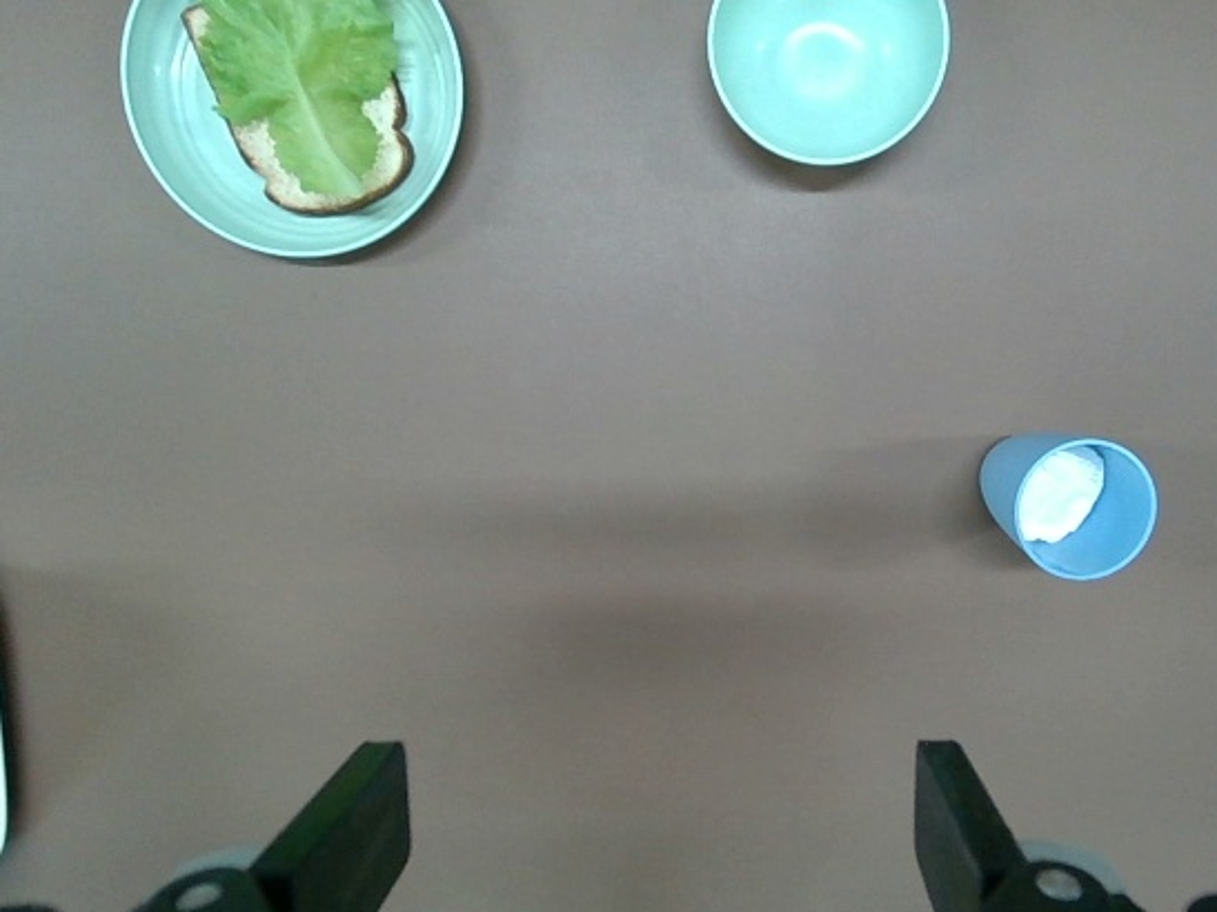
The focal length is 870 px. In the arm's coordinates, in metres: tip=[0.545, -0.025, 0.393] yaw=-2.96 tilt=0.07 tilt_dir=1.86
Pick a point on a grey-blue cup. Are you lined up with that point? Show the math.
Grey-blue cup: at (1115, 534)
Where the gripper would land: (698, 433)
Offset right in the picture ≈ 0.242 m
Offset up in the picture ≈ -0.053 m
Picture right, in the arm's axes = (cos(yaw), sin(yaw)) = (cos(-2.96), sin(-2.96)) = (-0.984, -0.181)
Picture up, in the arm's axes = (-sin(yaw), cos(yaw)) = (0.181, -0.984)
Move = offset right × picture right + offset up × picture up = 0.242 × (-0.984, -0.181) + (-0.053) × (0.181, -0.984) = (-0.248, 0.008) m
Target = tip + move = (0.545, -0.025) + (-0.248, 0.008) = (0.297, -0.017) m
Length of the move = √((-0.248)² + 0.008²) = 0.248 m
Lined up (within 0.02 m)? 0.248 ≥ 0.02, so no
